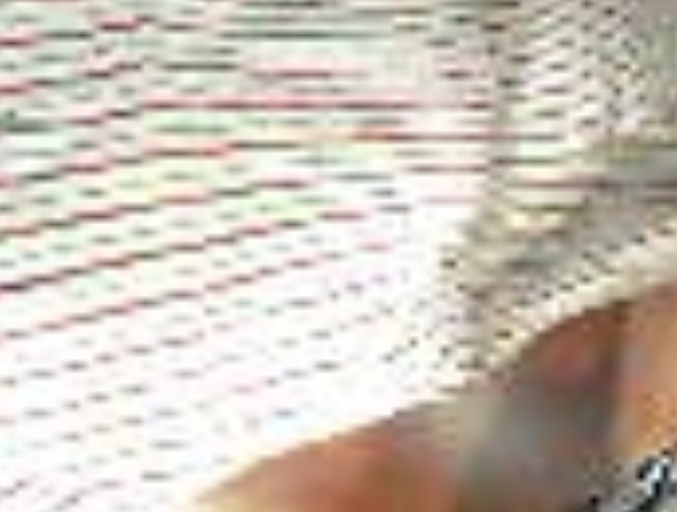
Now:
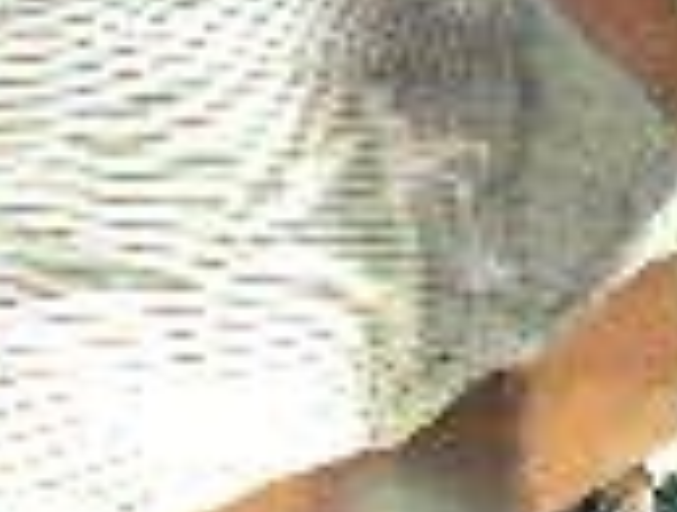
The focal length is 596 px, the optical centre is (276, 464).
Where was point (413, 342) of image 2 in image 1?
[503, 243]
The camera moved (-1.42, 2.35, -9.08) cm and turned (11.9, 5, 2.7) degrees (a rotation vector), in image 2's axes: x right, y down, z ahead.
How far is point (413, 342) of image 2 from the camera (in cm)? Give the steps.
In image 1: (503, 243)
Lens distortion: too large to triangulate
Depth ≈ 25.2 cm
